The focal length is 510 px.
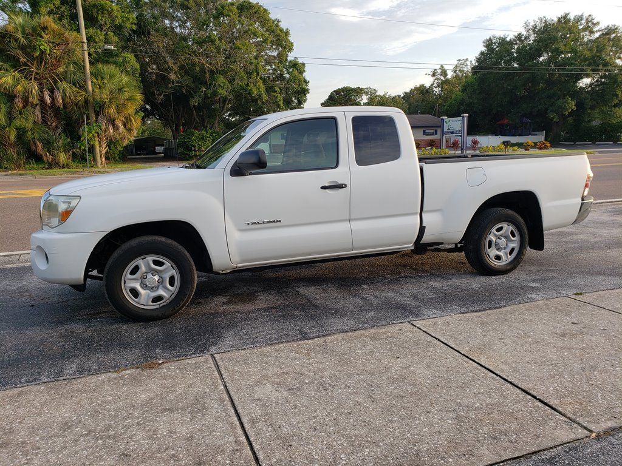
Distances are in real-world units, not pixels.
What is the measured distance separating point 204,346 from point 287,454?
1592 mm

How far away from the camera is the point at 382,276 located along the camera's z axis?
5965 millimetres

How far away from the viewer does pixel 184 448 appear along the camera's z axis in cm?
273

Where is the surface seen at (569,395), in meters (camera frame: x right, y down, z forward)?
(1.62, 1.02, 3.21)

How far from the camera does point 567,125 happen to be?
191ft

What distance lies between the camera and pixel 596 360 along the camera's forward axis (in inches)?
145

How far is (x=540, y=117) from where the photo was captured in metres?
58.8

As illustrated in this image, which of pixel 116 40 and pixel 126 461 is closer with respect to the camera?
pixel 126 461

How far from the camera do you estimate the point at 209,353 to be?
392cm

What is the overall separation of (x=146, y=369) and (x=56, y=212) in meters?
1.67

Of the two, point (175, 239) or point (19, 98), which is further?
point (19, 98)

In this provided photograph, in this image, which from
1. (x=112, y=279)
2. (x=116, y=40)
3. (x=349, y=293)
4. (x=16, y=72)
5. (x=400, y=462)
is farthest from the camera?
(x=116, y=40)

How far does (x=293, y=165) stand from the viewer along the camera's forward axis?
4.89 m

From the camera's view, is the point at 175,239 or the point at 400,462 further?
the point at 175,239

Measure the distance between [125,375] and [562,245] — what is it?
643cm

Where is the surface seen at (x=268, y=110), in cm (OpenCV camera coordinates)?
(-302, -868, 3625)

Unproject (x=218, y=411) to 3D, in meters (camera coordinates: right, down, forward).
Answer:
(-0.56, 1.08, 3.09)

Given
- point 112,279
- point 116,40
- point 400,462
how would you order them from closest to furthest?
point 400,462, point 112,279, point 116,40

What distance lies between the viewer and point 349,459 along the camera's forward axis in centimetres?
262

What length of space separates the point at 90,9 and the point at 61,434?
29.5 m

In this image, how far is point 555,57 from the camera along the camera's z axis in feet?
176

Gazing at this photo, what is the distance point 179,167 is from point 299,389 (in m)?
2.73

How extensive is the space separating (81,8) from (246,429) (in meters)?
25.5
